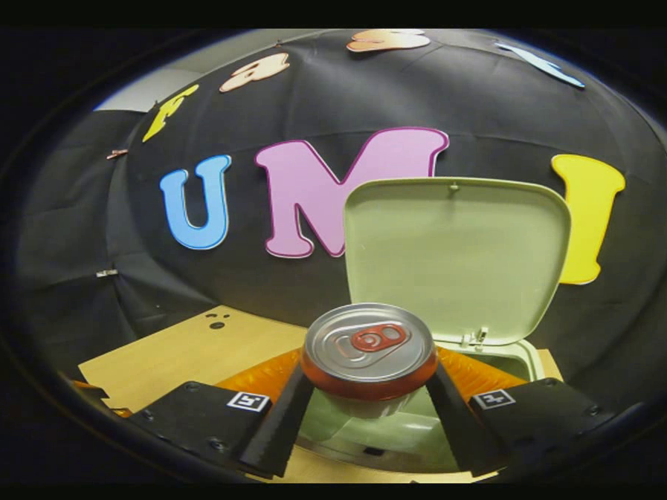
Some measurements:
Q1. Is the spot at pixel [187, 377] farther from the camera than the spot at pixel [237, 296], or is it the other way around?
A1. The spot at pixel [237, 296], it's more distant.

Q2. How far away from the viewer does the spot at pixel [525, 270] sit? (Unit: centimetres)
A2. I'd estimate 16.7 cm.

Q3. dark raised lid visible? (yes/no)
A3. No.

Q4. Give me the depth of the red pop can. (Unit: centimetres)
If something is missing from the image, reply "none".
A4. The red pop can sits about 9.8 cm away.

